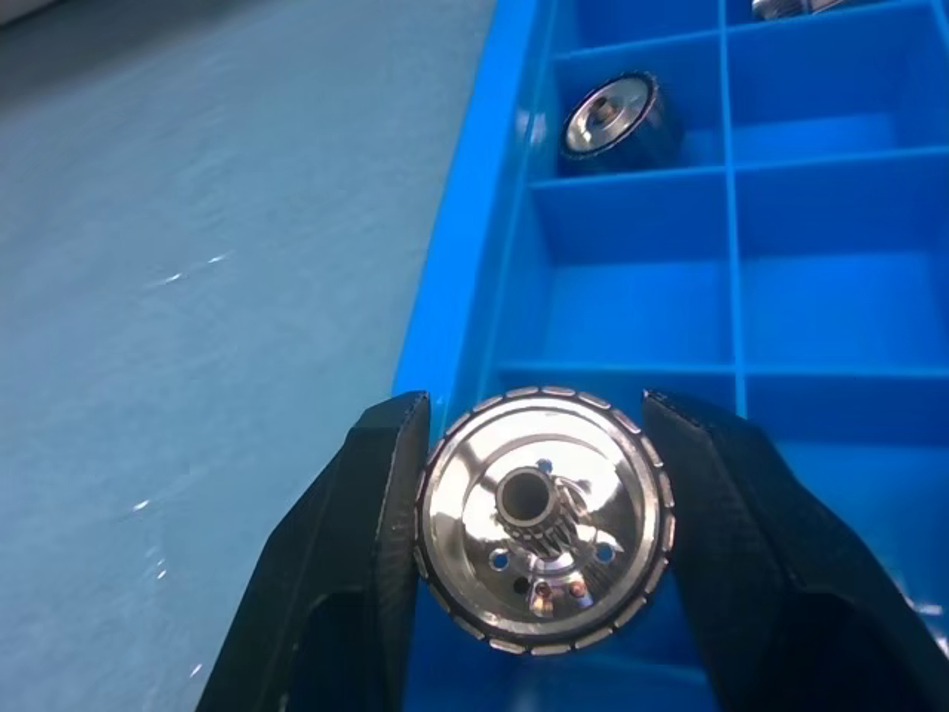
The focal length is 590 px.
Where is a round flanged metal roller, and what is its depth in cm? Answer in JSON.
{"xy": [544, 522], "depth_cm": 8.3}
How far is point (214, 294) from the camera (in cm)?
24.3
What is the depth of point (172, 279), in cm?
25.8
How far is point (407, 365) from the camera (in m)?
0.127
